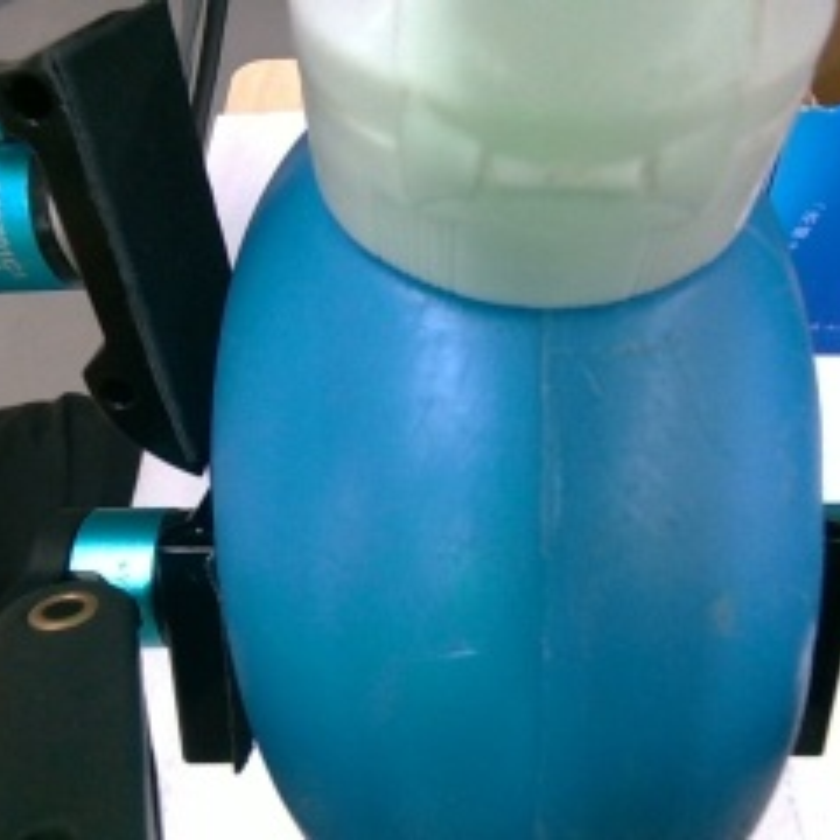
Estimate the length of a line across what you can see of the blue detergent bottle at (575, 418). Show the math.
Actual size ≈ 4.9 cm
Endpoints: (218, 414), (817, 421)
Size in pixels = √((817 - 218)² + (421 - 414)²) = 599 px
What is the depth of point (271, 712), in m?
0.061
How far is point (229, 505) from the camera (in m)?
0.064
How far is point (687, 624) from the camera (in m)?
0.053
